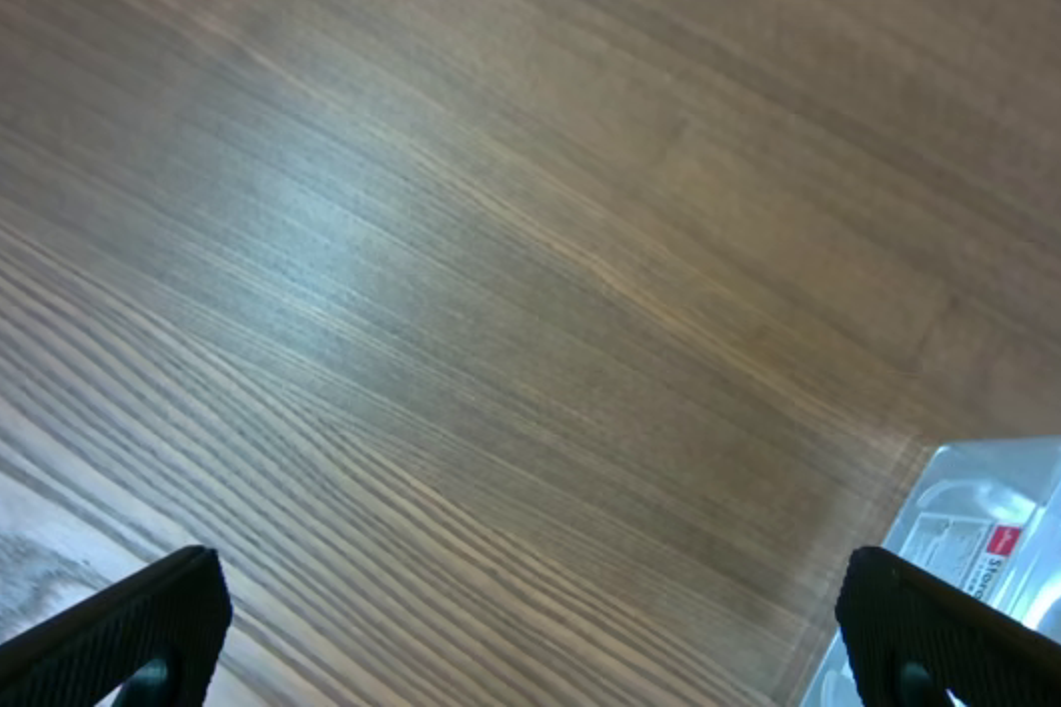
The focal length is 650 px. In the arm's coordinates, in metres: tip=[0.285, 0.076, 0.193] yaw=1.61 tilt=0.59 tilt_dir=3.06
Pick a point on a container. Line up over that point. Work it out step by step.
Container: pixel (1039, 517)
Spot straight below the gripper: (501, 481)
Offset right in the picture ~ 0.186 m
Offset up in the picture ~ -0.007 m
Picture right, in the arm's axes = (cos(yaw), sin(yaw)) = (cos(1.61), sin(1.61)) = (-0.039, 0.999)
Picture up, in the arm's axes = (-sin(yaw), cos(yaw)) = (-0.999, -0.039)
Move = offset right * picture right + offset up * picture up = 0.186 * (-0.039, 0.999) + (-0.007) * (-0.999, -0.039) = (0.000, 0.186) m
New position = tip + move = (0.285, 0.076) + (0.000, 0.186) = (0.285, 0.262) m
Length of the move = sqrt(0.000**2 + 0.186**2) = 0.186 m
Lined up before the move (within 0.02 m)? 0.186 >= 0.02, so no
